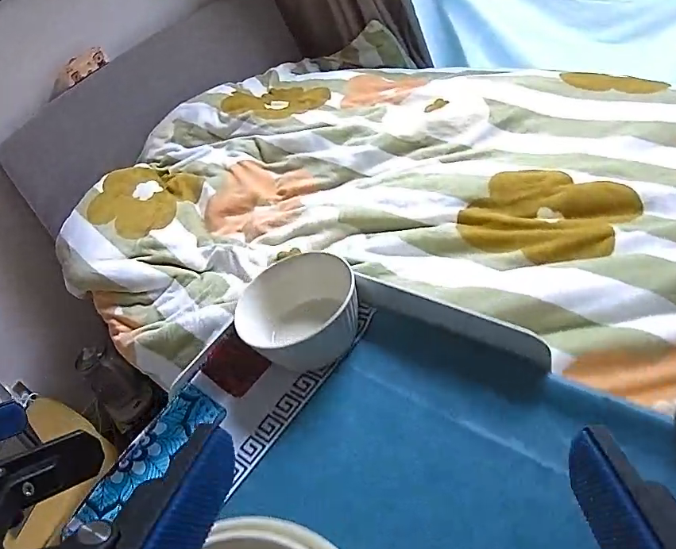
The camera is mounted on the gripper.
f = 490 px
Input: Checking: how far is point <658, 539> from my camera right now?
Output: 0.065 meters.
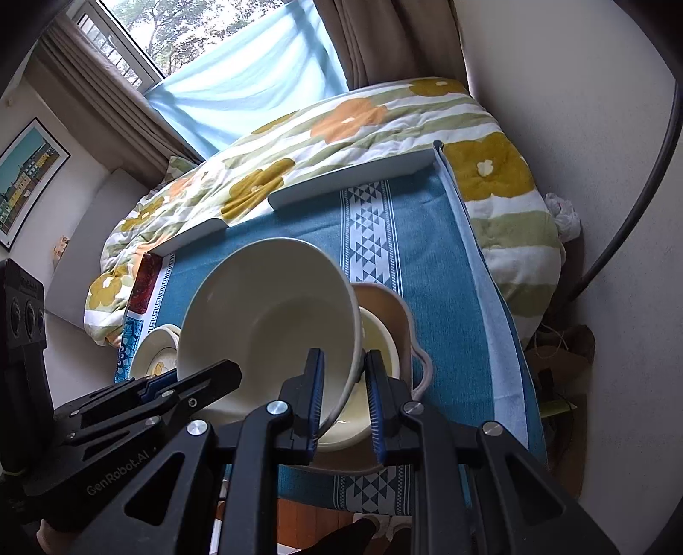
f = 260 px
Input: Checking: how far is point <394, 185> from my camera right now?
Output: 0.324 meters.
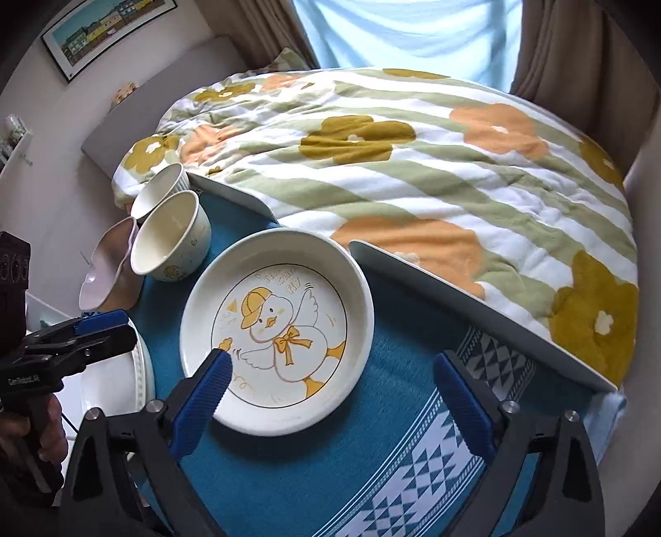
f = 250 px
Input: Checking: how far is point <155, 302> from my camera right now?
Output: 0.268 meters.
